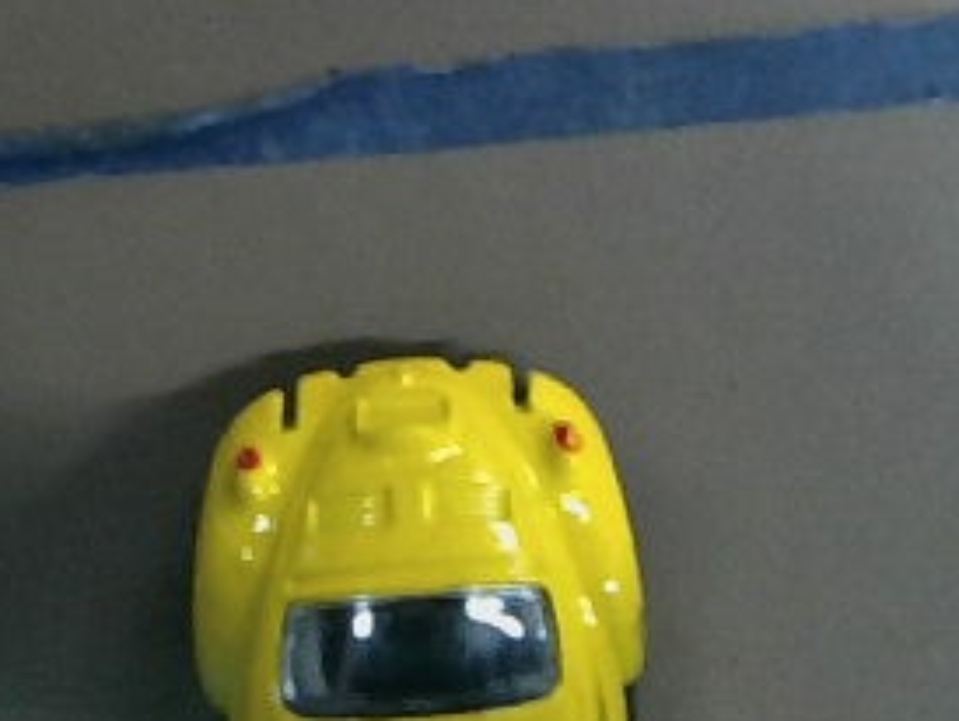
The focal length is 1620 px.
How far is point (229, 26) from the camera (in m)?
0.175
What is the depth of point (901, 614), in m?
0.188
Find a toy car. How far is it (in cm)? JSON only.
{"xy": [418, 572], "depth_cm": 15.4}
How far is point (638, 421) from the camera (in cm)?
18.3
